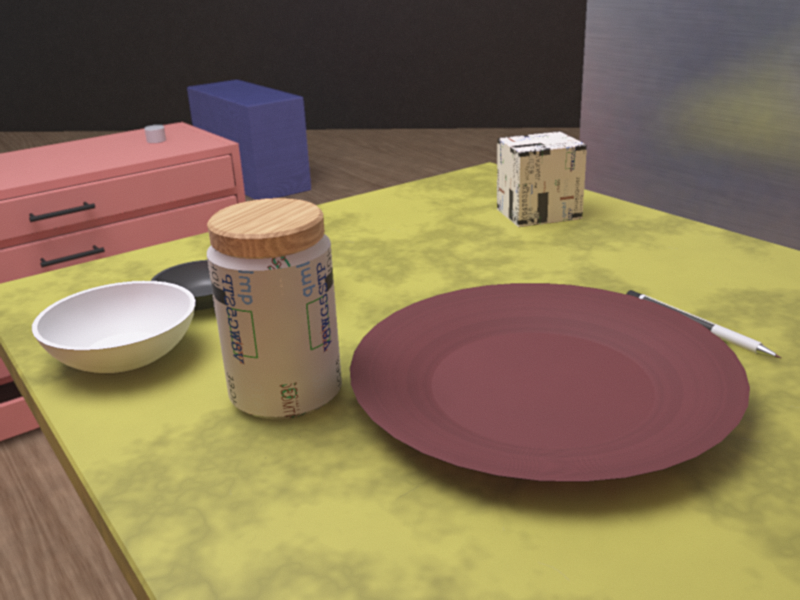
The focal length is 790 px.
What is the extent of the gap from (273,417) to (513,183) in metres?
0.40

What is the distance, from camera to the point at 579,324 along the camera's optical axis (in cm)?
57.7

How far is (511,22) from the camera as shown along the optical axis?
3695mm

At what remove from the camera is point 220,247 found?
0.45 meters

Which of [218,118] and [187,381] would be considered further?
[218,118]

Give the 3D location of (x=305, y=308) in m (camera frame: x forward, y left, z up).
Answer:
(0.464, 0.055, -0.005)

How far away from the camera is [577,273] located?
0.68 metres

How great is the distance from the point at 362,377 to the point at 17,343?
11.33 inches

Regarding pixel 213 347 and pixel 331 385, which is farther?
pixel 213 347

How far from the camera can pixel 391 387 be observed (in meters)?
0.50

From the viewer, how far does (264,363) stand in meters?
0.47

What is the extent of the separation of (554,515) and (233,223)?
240 millimetres

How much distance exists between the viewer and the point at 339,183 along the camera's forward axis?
3.16 m

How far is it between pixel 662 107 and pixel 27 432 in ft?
4.47

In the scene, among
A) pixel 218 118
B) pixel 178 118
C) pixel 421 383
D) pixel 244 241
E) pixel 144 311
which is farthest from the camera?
pixel 178 118

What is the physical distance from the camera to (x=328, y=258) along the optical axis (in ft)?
1.55

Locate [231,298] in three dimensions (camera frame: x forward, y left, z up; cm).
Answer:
(45.8, 9.7, 0.1)
